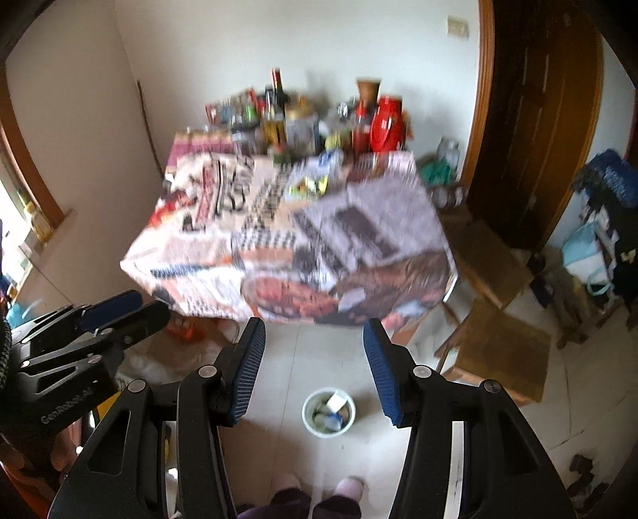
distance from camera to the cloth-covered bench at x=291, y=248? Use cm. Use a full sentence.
Relative to the camera, the cloth-covered bench at x=291, y=248 sits at a depth of 46.6 centimeters.
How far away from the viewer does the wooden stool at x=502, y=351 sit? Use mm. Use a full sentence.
The wooden stool at x=502, y=351 has a depth from the camera of 512 millimeters.
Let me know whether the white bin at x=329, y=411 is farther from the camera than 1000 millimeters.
no
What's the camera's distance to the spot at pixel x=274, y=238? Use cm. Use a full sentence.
From where the picture was taken, the spot at pixel x=274, y=238 is about 49.0 centimeters away.
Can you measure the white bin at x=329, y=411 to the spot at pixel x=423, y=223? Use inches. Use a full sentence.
In the real scene, the white bin at x=329, y=411 and the spot at pixel x=423, y=223 are separated by 29.6 inches, point to point.
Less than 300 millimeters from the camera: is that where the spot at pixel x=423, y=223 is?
no
